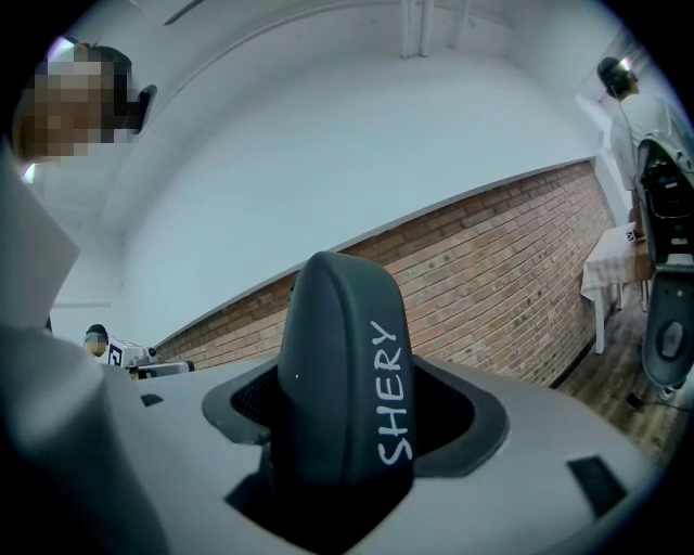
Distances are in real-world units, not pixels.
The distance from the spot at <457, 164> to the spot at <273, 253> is 93.4 cm.
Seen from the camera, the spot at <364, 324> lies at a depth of 7.9 cm.
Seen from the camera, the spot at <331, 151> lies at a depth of 67.7 cm.
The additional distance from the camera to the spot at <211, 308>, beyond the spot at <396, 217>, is 12.3 cm.
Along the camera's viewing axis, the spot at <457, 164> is 58.3 cm out.
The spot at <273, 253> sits 69.0 cm from the camera.
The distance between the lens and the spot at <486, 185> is 57.8 cm.
